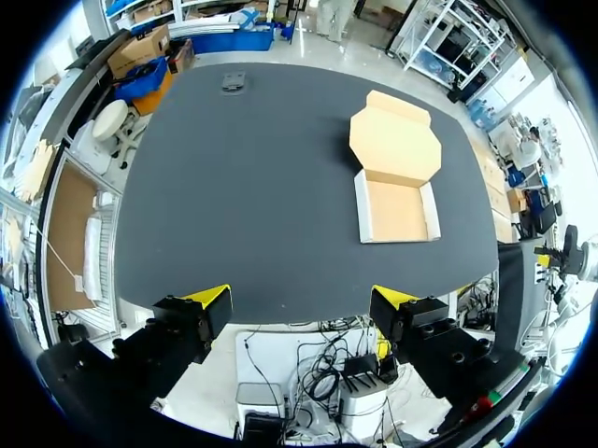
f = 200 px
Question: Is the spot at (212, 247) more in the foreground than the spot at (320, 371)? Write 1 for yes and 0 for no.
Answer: 1

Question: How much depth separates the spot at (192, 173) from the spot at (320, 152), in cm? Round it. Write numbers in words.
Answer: Six centimetres

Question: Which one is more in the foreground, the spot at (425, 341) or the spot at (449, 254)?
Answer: The spot at (425, 341)

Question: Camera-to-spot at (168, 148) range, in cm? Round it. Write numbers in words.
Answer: Thirty-five centimetres

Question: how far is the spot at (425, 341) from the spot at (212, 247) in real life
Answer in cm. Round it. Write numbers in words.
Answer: Thirty-four centimetres

